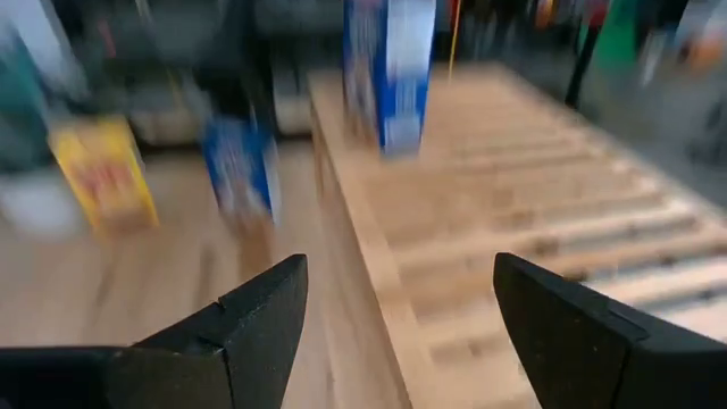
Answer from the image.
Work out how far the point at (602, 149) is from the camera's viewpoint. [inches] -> About 13.6 inches.
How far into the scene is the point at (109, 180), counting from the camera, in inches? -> About 17.3 inches.
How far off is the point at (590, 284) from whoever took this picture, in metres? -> About 0.207 metres.
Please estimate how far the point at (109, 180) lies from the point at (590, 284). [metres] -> About 0.502 metres.
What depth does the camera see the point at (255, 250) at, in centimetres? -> About 46.0 centimetres.
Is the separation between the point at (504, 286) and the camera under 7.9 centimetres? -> No.
